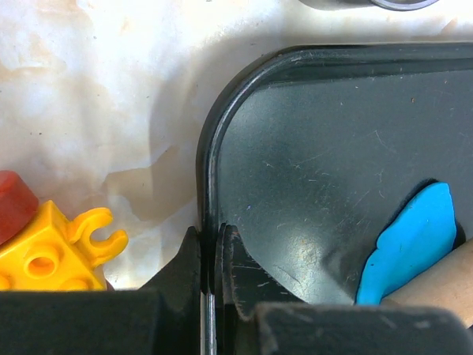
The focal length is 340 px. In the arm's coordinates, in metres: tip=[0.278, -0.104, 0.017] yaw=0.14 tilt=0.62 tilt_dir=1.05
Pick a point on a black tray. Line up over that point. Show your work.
Black tray: at (343, 124)
Going straight down, the gripper lands at: (211, 229)
Offset right in the picture ≈ 0.066 m
Offset up in the picture ≈ 0.042 m
Picture right, in the arm's axes = (cos(yaw), sin(yaw)) = (cos(0.14), sin(0.14)) = (0.990, 0.140)
Picture up, in the arm's axes = (-sin(yaw), cos(yaw)) = (-0.140, 0.990)
Move = offset right × picture right + offset up × picture up = 0.066 × (0.990, 0.140) + 0.042 × (-0.140, 0.990) = (0.059, 0.051) m
Target = tip + move = (0.278, -0.104) + (0.059, 0.051) = (0.337, -0.053) m
Length of the move = √(0.059² + 0.051²) = 0.078 m
Lined up before the move (within 0.02 m)? 0.078 ≥ 0.02, so no
